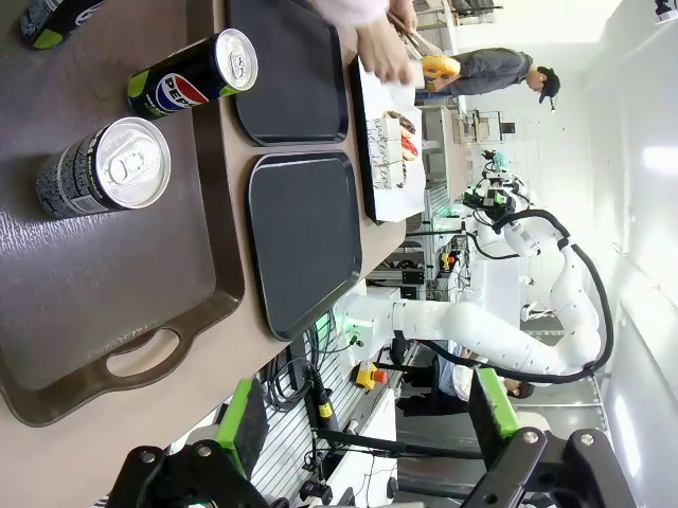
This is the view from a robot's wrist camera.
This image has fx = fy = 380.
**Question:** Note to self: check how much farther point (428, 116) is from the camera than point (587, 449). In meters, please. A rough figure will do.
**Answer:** 2.2 metres

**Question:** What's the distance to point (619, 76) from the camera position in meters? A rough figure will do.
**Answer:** 2.6 metres

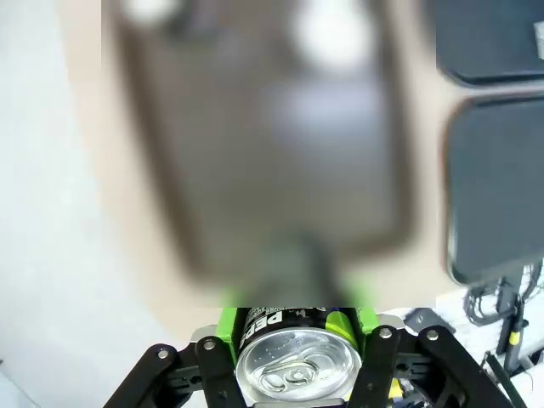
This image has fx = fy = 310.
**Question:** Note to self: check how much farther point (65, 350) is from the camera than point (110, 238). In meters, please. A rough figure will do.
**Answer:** 0.1 metres

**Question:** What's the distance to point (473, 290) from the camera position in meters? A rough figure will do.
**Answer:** 0.6 metres

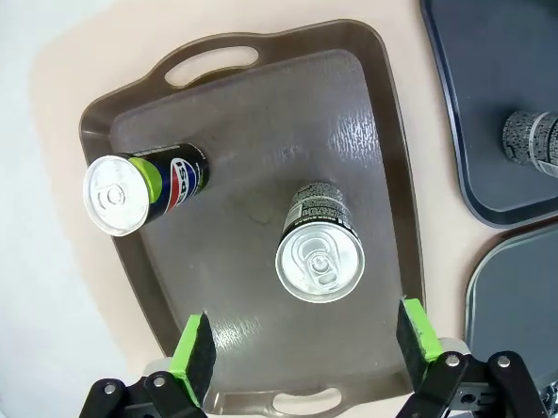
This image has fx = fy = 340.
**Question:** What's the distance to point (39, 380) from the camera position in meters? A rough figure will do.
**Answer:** 0.5 metres

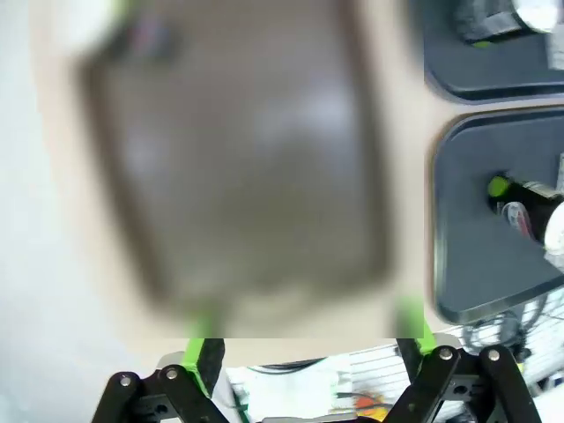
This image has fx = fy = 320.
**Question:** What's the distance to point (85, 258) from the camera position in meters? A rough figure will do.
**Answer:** 0.4 metres

